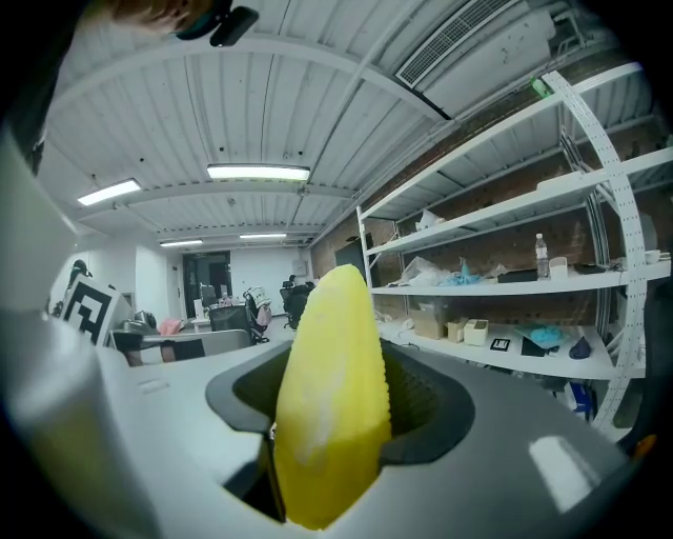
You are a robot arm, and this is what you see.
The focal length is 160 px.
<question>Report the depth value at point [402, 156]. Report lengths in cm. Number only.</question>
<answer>157.2</answer>
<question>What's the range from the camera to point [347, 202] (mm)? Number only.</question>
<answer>2937</answer>
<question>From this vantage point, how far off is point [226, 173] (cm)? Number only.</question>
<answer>133.8</answer>
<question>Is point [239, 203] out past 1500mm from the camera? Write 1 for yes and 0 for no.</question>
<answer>1</answer>
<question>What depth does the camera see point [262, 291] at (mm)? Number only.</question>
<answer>2600</answer>
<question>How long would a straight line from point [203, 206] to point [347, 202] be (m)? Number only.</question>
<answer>2.867</answer>
